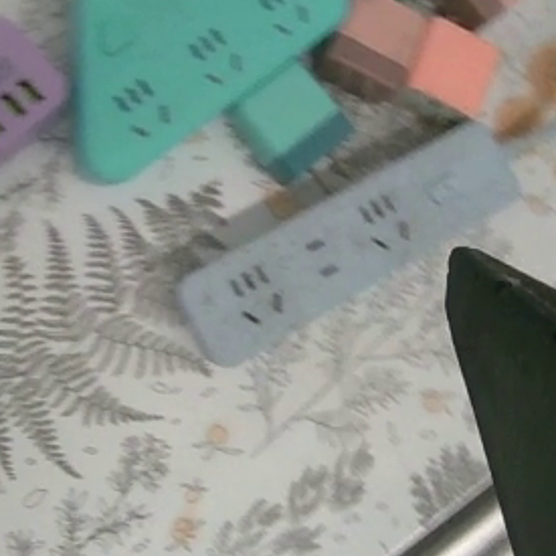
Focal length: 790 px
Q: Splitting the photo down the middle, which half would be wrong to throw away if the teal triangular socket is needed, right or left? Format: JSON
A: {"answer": "left"}
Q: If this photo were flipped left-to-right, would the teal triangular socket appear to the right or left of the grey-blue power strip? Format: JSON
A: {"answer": "right"}
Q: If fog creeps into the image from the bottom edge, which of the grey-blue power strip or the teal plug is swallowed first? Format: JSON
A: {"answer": "the grey-blue power strip"}
